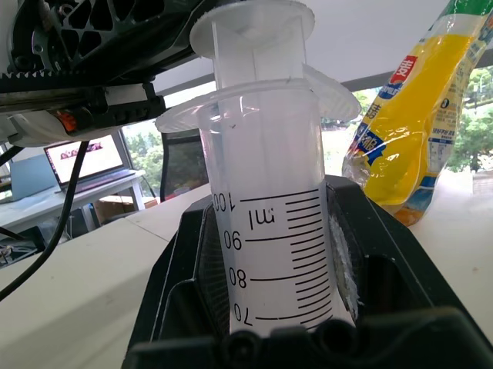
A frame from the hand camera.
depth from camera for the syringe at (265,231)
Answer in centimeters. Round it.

I'd estimate 8 centimeters.

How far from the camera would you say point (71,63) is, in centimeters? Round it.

10 centimeters from the camera.

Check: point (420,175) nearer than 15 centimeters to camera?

no

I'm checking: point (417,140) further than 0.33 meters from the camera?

no

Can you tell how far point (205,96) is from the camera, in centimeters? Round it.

Looks like 8 centimeters.

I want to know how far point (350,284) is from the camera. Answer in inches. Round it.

Its depth is about 3 inches.

